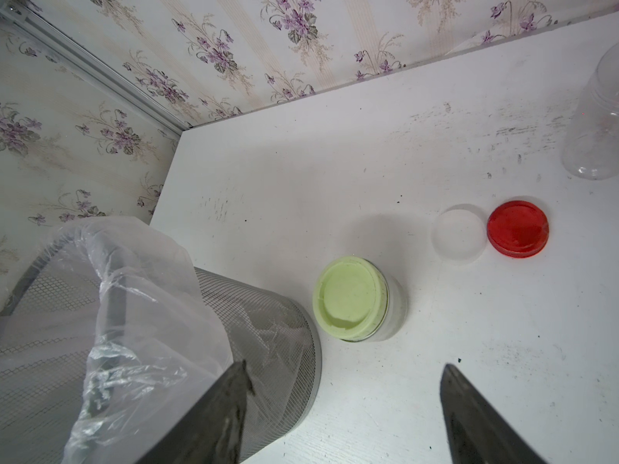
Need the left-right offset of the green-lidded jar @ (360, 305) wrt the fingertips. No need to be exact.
Estimate: 2 cm right.

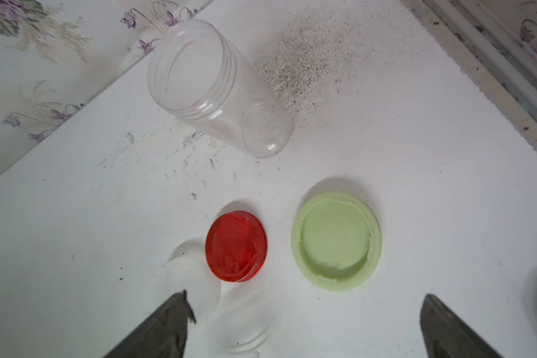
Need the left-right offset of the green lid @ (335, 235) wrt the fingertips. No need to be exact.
Estimate: 3 cm right.

